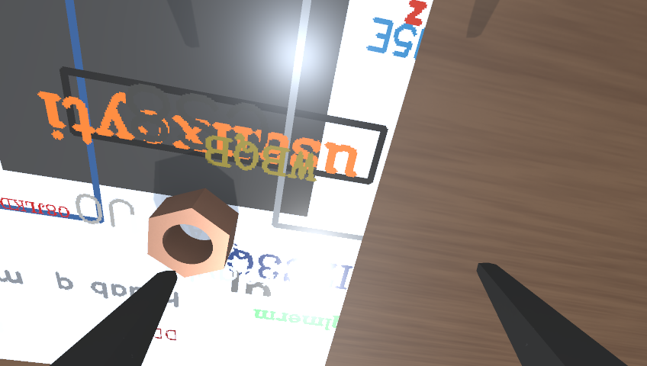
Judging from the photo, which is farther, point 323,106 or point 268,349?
point 268,349

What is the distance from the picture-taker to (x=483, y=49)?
0.142m

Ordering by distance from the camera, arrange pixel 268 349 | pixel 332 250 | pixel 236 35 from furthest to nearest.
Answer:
pixel 268 349 > pixel 332 250 > pixel 236 35

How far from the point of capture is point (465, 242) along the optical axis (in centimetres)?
18.9

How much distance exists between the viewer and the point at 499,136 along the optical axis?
160 mm

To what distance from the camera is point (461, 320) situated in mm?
218

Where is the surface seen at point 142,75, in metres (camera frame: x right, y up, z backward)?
(-0.081, 0.048, -0.145)

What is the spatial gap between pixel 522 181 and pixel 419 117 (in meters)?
0.068

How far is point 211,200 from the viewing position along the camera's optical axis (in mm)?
167

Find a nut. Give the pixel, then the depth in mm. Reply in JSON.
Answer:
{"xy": [188, 247], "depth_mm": 177}

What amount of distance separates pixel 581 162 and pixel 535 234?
0.046m

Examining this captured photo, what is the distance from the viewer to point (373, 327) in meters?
0.221

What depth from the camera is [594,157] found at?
165 mm

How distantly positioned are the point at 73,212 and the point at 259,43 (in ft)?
0.451

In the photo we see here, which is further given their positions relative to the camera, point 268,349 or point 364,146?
point 268,349

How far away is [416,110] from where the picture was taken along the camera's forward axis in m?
0.154

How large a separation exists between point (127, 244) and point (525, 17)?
229mm

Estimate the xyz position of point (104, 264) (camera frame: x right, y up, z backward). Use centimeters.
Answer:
(-13.1, -4.9, -19.3)
